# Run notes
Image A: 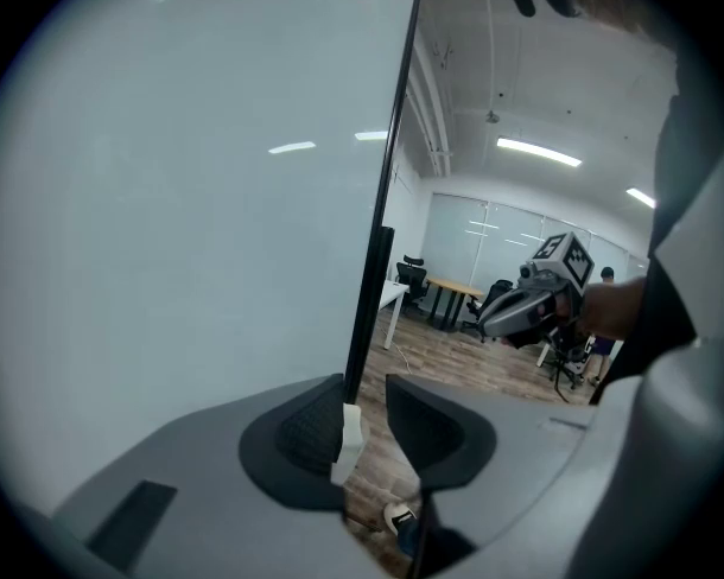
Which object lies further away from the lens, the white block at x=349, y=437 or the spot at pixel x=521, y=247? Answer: spot at pixel x=521, y=247
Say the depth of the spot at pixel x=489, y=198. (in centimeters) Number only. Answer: 273.3
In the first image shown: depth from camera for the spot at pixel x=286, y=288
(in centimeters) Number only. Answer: 10.6
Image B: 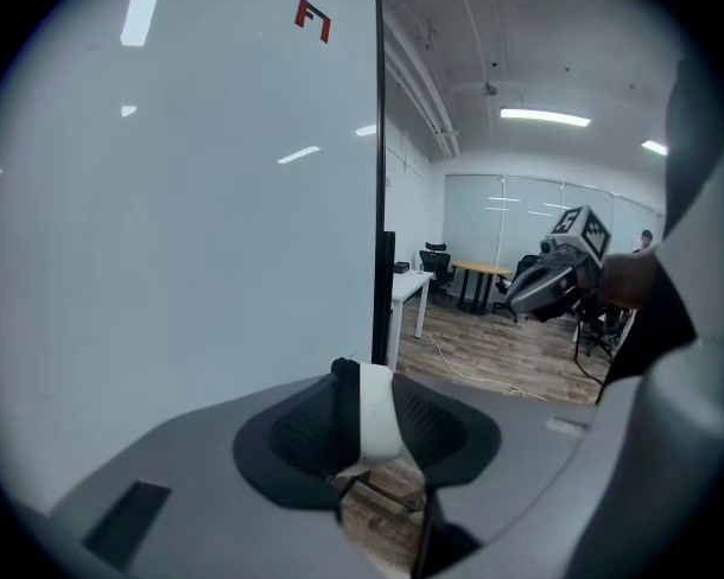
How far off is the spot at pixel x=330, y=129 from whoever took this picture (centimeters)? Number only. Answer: 14.1
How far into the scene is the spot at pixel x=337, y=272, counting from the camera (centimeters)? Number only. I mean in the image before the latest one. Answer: 15.5
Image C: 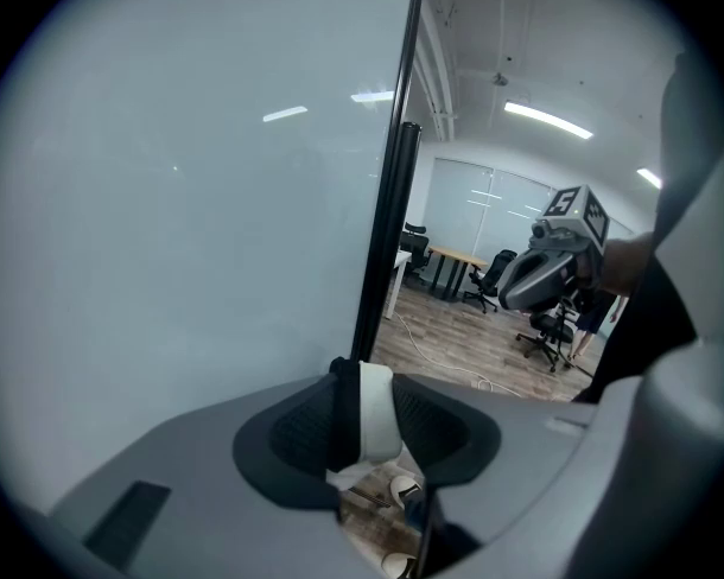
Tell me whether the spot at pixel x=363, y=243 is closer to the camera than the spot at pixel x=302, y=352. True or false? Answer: False.
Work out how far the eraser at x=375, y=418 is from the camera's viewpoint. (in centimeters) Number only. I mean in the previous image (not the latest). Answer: 8.9
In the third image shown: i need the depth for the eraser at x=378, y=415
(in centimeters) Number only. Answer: 9.1
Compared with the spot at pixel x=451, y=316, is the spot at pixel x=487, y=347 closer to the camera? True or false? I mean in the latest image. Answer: True.
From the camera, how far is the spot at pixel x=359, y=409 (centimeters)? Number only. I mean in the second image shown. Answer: 9.1
